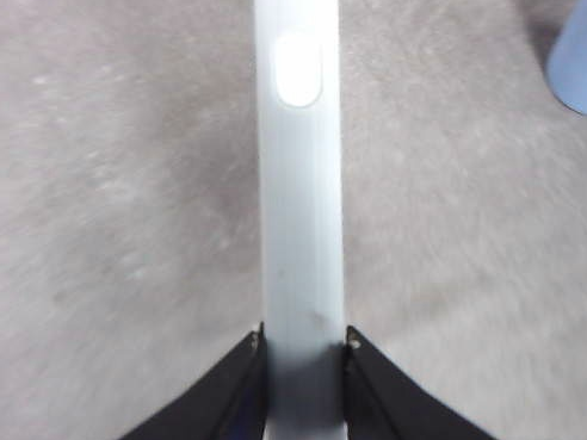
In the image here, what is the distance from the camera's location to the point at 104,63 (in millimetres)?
343

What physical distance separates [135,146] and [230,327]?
123mm

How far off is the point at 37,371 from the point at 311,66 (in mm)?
249

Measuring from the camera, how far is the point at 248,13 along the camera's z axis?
1.161ft

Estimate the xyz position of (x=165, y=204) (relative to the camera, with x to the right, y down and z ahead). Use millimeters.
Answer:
(-74, -9, 316)

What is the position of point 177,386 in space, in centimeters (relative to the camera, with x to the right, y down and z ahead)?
(-6.2, 8.9, 28.8)

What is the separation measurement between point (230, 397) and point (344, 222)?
0.739 feet

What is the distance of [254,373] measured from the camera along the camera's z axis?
0.354 ft

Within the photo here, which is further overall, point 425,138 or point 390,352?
point 425,138

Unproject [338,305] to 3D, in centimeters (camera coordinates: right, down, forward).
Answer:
(1.0, 1.9, 11.7)

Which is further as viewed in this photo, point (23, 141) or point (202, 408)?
point (23, 141)

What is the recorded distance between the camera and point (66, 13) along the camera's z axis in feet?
1.157

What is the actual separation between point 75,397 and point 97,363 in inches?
0.79

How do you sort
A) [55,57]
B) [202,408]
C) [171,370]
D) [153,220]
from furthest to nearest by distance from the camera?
[55,57] → [153,220] → [171,370] → [202,408]

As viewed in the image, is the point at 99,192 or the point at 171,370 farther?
the point at 99,192

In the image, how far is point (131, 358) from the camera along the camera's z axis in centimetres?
29.1

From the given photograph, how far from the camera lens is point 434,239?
31.1 cm

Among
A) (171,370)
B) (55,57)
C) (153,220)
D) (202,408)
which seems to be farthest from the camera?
(55,57)

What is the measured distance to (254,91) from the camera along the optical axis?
0.338m

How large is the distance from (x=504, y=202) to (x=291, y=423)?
245 mm

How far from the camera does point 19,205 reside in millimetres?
315

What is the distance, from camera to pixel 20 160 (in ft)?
1.062

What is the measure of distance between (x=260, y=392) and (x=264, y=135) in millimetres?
56
